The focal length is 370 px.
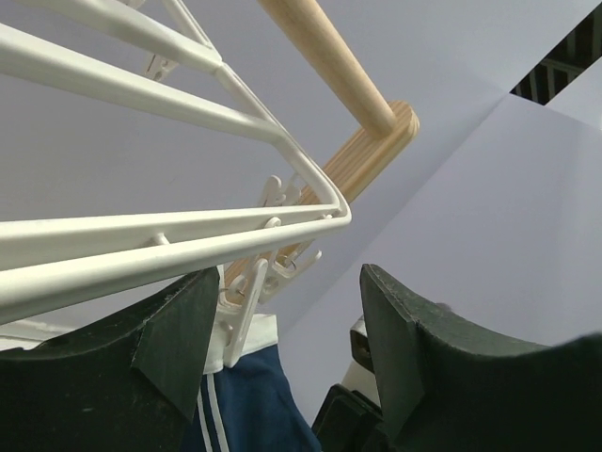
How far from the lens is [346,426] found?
0.231 metres

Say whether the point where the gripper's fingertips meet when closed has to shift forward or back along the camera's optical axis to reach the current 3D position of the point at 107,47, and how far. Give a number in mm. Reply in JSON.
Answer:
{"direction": "forward", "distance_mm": 286}

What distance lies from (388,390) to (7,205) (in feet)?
1.883

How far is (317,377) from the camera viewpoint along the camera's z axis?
3.028 feet

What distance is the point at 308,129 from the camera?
0.632m

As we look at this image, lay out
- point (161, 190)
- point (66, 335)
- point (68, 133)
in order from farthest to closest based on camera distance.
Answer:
point (161, 190)
point (68, 133)
point (66, 335)

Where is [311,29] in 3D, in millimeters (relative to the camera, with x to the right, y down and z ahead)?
(5, -132, 239)

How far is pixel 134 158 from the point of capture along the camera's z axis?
0.533 metres

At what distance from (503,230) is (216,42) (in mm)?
677

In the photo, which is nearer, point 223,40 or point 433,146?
point 223,40

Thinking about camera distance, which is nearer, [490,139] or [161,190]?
[161,190]

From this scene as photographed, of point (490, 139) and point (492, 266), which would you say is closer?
point (492, 266)

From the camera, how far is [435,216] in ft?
2.929

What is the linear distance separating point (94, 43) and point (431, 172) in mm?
754

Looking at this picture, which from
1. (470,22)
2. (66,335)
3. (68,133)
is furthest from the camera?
(470,22)

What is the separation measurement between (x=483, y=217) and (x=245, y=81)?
0.604 meters

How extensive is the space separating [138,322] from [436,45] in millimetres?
761

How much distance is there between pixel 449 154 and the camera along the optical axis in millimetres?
918

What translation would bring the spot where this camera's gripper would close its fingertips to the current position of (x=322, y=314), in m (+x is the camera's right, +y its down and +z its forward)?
(0.055, 0.205, 0.828)

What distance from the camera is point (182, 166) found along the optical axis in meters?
0.577

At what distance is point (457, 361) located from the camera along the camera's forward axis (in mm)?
60

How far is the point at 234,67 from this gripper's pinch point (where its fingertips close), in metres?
0.438

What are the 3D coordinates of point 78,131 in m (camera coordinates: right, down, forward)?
(-0.294, -0.130, 0.475)

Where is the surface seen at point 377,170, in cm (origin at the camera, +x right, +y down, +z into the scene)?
(6.7, -5.4, 33.1)

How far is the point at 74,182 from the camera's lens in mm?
511

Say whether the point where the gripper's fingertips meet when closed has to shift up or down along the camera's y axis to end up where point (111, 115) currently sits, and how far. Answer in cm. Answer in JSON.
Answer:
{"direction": "up", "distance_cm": 16.9}

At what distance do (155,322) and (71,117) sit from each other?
483 mm
